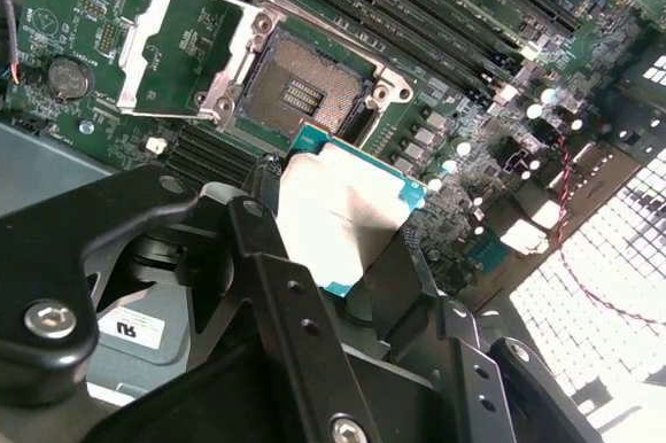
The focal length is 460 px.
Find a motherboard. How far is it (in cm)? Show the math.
Position in the image: (452, 75)
Edges: (32, 131), (611, 131)
Apparent size = 611 − 32 = 579 px
True size ≈ 32.0 cm
Distance = focal length × true size ÷ apparent size = 460 × 32.0 ÷ 579 = 25.4 cm
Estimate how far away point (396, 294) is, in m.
0.14
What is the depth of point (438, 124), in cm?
24.8
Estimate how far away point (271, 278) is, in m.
0.09
